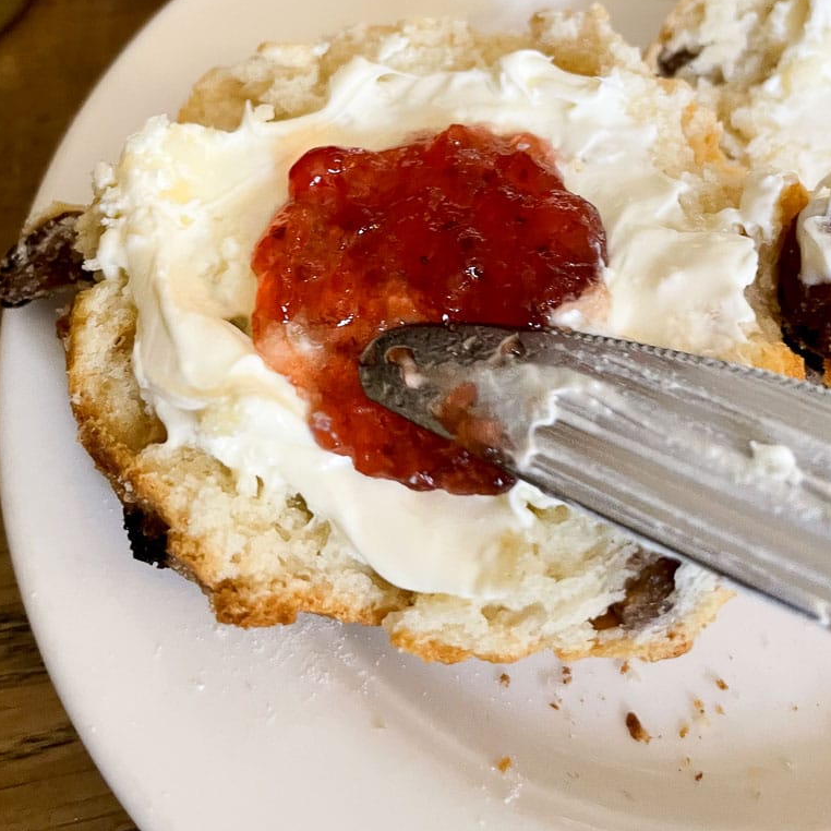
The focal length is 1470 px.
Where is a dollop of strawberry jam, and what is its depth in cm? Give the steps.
Position in the image: (413, 272)
Edges: (305, 395), (537, 139)
Apparent span = √((537 - 305)² + (395 - 139)²) = 345 px
Physical span ≈ 3.7 cm
Distance = focal length × physical span / apparent span = 1470 × 3.7 / 345 = 15.8 cm
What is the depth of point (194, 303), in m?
0.162
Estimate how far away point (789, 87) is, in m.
0.189
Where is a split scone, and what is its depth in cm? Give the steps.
Position in the image: (256, 349)
Edges: (131, 517), (707, 113)
Apparent span = √((707 - 131)² + (517 - 113)²) = 704 px
Physical span ≈ 7.7 cm
Distance = focal length × physical span / apparent span = 1470 × 7.7 / 704 = 16.1 cm
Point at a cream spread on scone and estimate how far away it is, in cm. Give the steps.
Position in the image: (369, 101)
Edges: (139, 337), (735, 212)
Apparent span = √((735 - 139)² + (337 - 212)²) = 609 px
Physical span ≈ 6.8 cm
Distance = focal length × physical span / apparent span = 1470 × 6.8 / 609 = 16.4 cm
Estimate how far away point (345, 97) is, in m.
0.176
